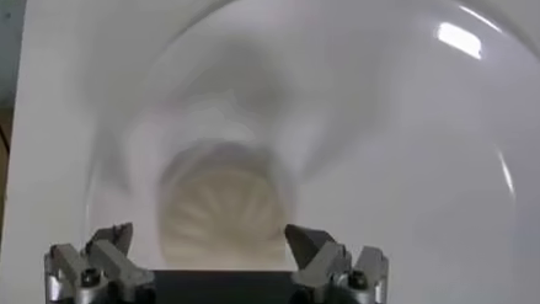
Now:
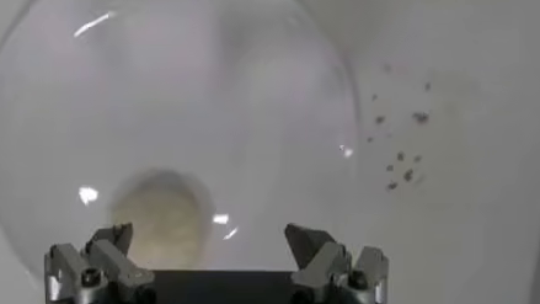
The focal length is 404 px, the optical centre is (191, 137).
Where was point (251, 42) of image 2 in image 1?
[434, 91]
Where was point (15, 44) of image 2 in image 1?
[125, 125]
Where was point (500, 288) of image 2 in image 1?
out of view
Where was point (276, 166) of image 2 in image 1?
[475, 256]
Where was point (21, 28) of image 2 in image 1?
[132, 103]
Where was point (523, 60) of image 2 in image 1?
out of view
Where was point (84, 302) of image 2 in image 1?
on the gripper
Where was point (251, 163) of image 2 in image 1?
[440, 253]
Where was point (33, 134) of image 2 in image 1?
[153, 238]
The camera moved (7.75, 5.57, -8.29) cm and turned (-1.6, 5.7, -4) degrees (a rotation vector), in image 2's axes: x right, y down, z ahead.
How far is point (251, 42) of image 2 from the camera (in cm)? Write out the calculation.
Match in image 1: (434, 91)
Lens distortion: small
With the camera's turn undone = (434, 91) rotated by (1.6, -5.7, 4) degrees = (386, 97)
Shift in x = 386 - 251 = 135 px
Pixels from centre = 386 - 191 = 195 px
Depth = (focal length × move right - pixels from centre × move ahead) / shift = (404 × 7.75 - 195 × (-8.29)) / 135 = (3131 - (-1616.55)) / 135 = 4747.55 / 135 = 35.2 cm
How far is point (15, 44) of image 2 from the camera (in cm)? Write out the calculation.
Match in image 1: (125, 125)
Lens distortion: small
With the camera's turn undone = (125, 125) rotated by (1.6, -5.7, 4) degrees = (84, 107)
Shift in x = 84 - 15 = 69 px
Pixels from centre = 84 - 191 = -107 px
Depth = (focal length × move right - pixels from centre × move ahead) / shift = (404 × 7.75 - (-107) × (-8.29)) / 69 = (3131 - 887.03) / 69 = 2243.97 / 69 = 32.5 cm
